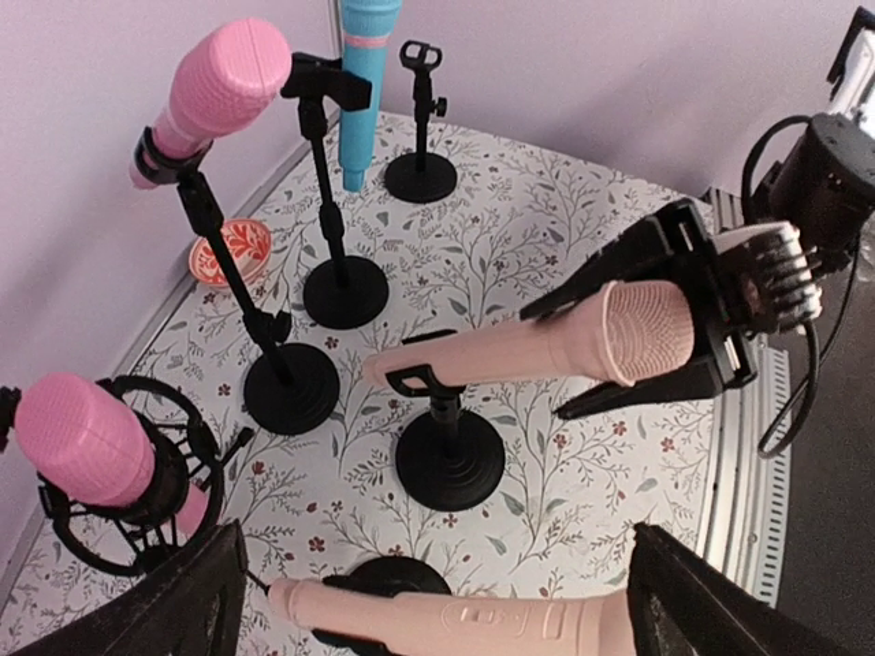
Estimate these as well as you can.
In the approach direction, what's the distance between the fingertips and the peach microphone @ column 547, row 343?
134 millimeters
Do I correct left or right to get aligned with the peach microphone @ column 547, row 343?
right
